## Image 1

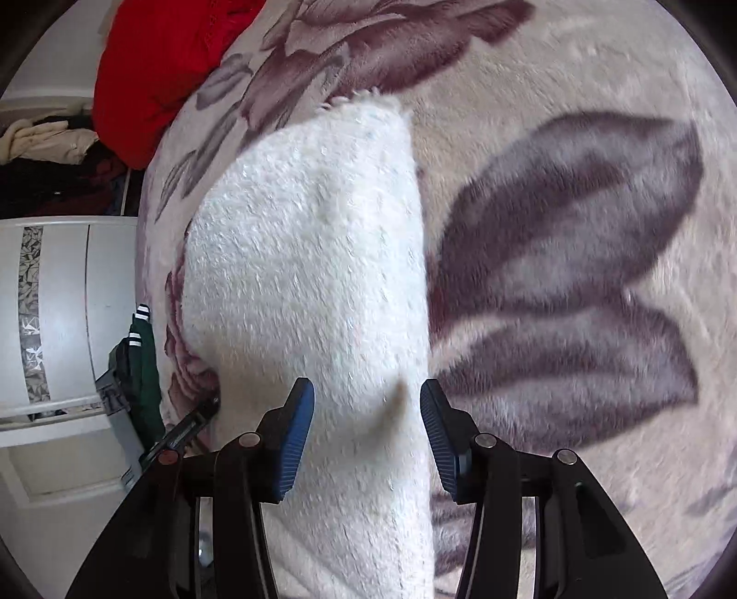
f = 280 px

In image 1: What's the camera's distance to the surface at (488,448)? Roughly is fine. 73 millimetres
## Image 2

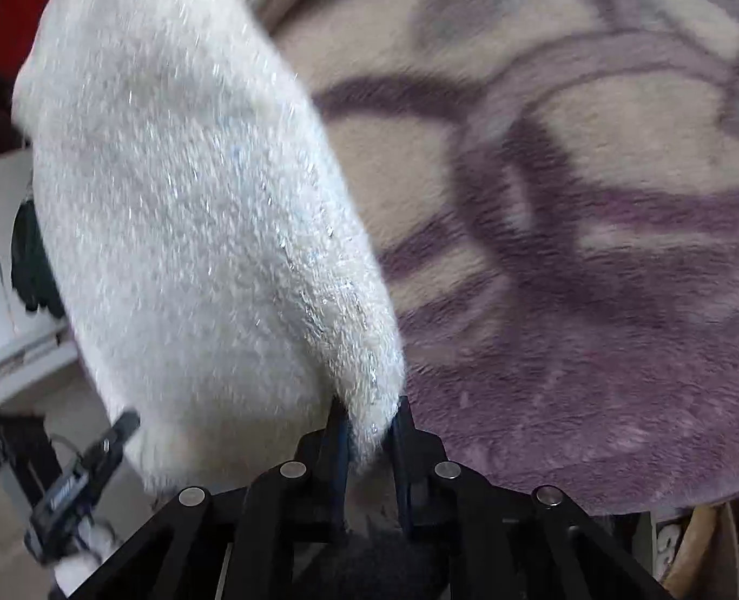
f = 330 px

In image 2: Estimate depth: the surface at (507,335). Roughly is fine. 211 millimetres
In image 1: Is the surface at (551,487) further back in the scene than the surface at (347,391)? no
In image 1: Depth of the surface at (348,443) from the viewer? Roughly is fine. 147 millimetres
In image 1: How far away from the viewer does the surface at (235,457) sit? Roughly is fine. 71 millimetres
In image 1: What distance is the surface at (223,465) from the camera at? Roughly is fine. 67 millimetres
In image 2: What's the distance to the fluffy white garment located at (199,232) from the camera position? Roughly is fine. 130 millimetres
